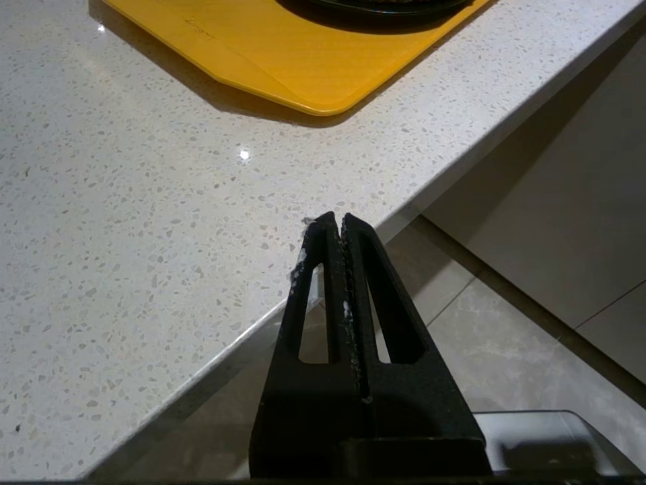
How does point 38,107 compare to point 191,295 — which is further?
point 38,107

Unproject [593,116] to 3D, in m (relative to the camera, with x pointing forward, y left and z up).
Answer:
(0.695, -0.412, 0.193)

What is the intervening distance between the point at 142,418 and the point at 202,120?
192 mm

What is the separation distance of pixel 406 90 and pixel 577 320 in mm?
888

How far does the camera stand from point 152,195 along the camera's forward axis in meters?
0.261

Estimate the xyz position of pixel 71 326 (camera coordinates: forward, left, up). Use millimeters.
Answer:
(215, 128, -42)

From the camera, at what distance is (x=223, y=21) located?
0.349 metres

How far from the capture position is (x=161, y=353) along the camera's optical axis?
21.0 cm

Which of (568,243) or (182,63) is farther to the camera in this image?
(568,243)

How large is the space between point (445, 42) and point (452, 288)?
89.6cm

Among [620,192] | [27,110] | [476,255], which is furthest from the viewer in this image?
[476,255]

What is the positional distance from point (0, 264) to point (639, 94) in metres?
0.767

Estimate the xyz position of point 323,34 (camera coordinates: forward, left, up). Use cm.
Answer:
(34.3, 0.0, 16.2)

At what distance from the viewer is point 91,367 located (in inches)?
8.06

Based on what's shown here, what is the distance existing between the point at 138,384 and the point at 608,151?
30.18 inches

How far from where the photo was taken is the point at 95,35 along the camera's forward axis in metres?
0.343

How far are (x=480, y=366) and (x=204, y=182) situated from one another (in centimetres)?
96.9

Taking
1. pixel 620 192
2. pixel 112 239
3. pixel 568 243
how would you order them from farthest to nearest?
pixel 568 243
pixel 620 192
pixel 112 239

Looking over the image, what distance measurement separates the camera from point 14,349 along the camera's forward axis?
0.207 m

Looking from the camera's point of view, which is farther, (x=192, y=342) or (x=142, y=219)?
(x=142, y=219)

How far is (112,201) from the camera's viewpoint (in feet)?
0.844

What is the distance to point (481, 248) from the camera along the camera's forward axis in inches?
42.70

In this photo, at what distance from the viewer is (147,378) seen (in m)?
0.204
